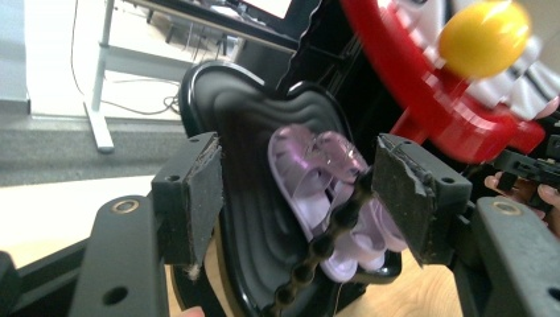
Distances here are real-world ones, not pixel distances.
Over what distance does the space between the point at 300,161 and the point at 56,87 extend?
1.85 meters

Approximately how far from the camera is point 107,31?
53.59 inches

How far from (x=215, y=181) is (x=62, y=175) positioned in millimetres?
1376

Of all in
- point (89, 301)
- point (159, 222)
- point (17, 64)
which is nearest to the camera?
point (89, 301)

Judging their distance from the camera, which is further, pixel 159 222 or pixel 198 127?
pixel 198 127

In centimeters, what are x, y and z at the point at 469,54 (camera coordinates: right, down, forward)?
(7.6, -4.2, 11.4)

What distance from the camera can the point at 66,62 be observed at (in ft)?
5.14

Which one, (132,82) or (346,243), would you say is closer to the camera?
(346,243)

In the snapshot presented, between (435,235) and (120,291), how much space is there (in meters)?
0.07

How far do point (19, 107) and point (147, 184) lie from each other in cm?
135.4

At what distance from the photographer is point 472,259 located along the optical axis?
6.4 cm

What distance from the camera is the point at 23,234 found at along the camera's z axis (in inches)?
12.22

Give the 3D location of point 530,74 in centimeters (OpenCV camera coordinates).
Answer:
(19.7, -6.6, 22.3)

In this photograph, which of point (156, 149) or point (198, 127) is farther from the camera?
point (156, 149)

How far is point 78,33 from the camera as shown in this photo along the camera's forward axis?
1.48m

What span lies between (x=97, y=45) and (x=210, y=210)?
1.65 meters

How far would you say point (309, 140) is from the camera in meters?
0.32

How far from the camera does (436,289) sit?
1.787 feet

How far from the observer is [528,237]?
5.6cm

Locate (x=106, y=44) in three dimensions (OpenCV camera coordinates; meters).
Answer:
(-0.848, -0.559, 1.390)

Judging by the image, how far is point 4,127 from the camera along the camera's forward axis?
1.23 metres

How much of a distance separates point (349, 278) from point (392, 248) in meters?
0.06

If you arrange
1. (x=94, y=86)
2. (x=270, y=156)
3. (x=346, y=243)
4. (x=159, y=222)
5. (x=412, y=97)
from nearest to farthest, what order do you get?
(x=159, y=222), (x=412, y=97), (x=346, y=243), (x=270, y=156), (x=94, y=86)
